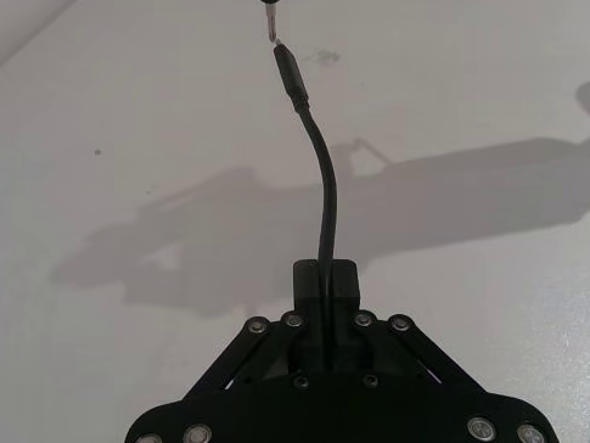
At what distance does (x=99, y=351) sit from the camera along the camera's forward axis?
0.28 m

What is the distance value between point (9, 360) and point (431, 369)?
0.845 feet

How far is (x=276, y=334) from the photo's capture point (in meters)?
0.15

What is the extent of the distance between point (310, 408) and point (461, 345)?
148 mm

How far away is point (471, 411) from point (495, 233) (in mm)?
180

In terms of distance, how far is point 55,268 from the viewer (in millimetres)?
324

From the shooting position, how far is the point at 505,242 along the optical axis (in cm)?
26.5

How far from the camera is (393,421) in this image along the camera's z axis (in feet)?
0.36

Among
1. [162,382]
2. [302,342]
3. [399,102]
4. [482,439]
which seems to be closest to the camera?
[482,439]

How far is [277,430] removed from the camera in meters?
0.11

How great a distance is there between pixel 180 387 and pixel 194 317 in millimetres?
43

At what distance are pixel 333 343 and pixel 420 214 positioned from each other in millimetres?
157

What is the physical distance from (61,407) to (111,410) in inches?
1.25

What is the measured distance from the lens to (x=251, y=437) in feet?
0.35

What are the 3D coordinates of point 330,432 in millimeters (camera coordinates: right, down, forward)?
(8, 48, 107)

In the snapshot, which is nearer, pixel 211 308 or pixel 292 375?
pixel 292 375

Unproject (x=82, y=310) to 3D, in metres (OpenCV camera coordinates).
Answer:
(-0.131, 0.055, 0.298)

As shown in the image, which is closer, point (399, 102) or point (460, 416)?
point (460, 416)

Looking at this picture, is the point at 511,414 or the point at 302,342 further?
the point at 302,342

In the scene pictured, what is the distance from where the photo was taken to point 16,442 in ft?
0.82

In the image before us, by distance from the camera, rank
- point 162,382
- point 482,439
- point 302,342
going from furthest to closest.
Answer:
1. point 162,382
2. point 302,342
3. point 482,439

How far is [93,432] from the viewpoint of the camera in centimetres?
24.4

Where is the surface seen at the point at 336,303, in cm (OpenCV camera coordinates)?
(1.4, 2.7, 15.8)
